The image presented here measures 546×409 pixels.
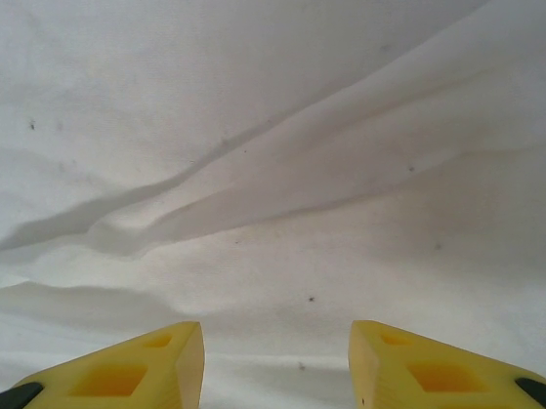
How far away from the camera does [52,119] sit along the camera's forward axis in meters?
0.146

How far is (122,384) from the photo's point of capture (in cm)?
7.3

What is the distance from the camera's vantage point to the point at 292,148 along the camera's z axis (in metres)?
0.116

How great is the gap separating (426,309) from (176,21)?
0.382 feet

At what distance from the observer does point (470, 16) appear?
0.294ft

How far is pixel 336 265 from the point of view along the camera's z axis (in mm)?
123

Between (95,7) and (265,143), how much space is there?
73mm

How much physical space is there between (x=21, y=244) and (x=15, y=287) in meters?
0.029

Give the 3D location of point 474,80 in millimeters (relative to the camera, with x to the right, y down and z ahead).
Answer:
(50, -31, 94)

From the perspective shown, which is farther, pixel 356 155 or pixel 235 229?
pixel 235 229

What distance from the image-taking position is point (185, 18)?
0.114 m

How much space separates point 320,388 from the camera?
0.464ft

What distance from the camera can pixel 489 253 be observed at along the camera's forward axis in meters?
0.106

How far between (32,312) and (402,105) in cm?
19.6

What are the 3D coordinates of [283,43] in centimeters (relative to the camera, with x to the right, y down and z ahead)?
(0.3, -4.5, 10.6)

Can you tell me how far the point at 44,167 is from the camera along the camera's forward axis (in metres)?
0.155

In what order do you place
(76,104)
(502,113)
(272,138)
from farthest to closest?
(76,104) → (272,138) → (502,113)

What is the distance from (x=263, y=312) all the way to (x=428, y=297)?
0.186 ft

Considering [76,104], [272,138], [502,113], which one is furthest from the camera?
[76,104]

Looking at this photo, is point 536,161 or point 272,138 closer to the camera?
point 536,161

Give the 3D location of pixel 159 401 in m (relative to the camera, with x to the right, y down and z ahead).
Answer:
(-0.019, 0.032, 0.063)

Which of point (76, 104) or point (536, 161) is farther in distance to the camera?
point (76, 104)

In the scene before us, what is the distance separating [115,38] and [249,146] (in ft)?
0.190
